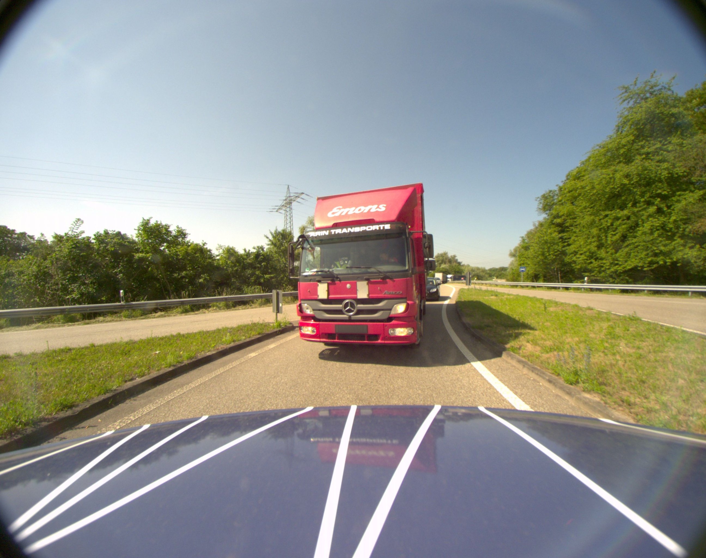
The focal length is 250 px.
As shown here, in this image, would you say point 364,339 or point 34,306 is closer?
point 364,339

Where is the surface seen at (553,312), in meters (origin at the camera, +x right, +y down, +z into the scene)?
(7.52, 1.15, 9.38)

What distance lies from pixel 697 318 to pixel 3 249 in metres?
125

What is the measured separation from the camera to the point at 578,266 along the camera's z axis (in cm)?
2909

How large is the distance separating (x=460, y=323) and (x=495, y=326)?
1.46 metres

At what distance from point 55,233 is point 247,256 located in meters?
12.2

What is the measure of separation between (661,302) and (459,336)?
14.8m

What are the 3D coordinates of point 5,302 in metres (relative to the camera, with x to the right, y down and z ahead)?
(-20.08, 1.18, 14.25)

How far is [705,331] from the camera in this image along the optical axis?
20.9 ft

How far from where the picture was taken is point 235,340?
639 centimetres

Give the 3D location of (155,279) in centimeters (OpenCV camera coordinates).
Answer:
(-1538, -19, 1921)

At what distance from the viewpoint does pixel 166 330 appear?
9.07m

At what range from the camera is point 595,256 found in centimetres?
2808

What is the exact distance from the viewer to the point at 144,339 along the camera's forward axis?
7736 mm

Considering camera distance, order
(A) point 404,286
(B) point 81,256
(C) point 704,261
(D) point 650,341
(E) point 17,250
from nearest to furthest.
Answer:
1. (A) point 404,286
2. (D) point 650,341
3. (B) point 81,256
4. (C) point 704,261
5. (E) point 17,250

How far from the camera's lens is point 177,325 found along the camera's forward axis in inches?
390

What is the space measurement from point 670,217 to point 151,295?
40.6 metres

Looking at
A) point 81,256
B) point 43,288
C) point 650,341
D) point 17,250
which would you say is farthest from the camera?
point 17,250

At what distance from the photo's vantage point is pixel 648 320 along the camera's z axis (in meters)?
7.94

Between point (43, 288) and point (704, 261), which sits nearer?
point (43, 288)

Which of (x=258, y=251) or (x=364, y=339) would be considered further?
(x=258, y=251)

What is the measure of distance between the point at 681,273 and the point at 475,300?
2184 centimetres

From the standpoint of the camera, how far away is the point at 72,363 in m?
5.17
